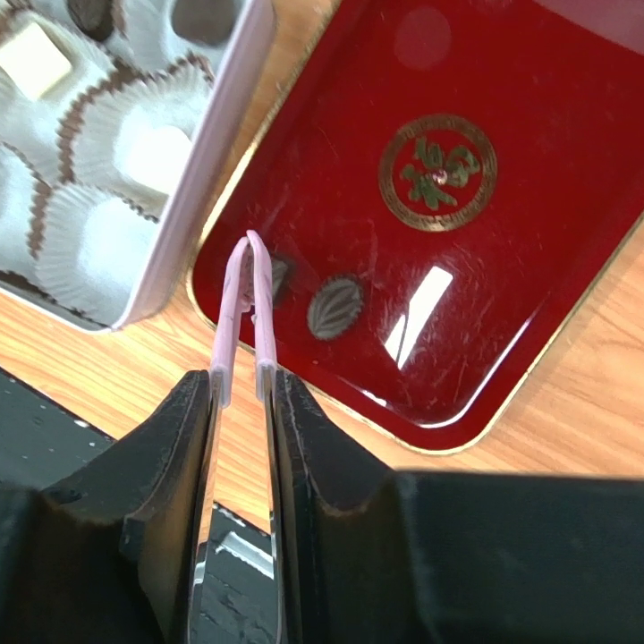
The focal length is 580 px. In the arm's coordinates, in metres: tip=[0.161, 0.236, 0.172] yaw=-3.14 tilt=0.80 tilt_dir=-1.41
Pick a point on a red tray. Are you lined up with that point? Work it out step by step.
Red tray: pixel (587, 162)
Spot straight below the gripper: (288, 324)
Offset right in the image: about 0.140 m
Offset up in the image: about 0.078 m
Image right, in the arm's axes = (cos(yaw), sin(yaw)) = (cos(-3.14), sin(-3.14)) = (-1.000, -0.002)
Image up, in the arm's axes = (-sin(yaw), cos(yaw)) = (0.002, -1.000)
Move = offset right * image right + offset up * image up = 0.140 * (-1.000, -0.002) + 0.078 * (0.002, -1.000) = (-0.140, -0.078) m
Goal = tip + move = (0.161, 0.236) + (-0.140, -0.078) = (0.021, 0.158) m
Distance to move = sqrt((-0.140)^2 + (-0.078)^2) = 0.160 m
Lined up (within 0.02 m)? 0.160 >= 0.02, so no
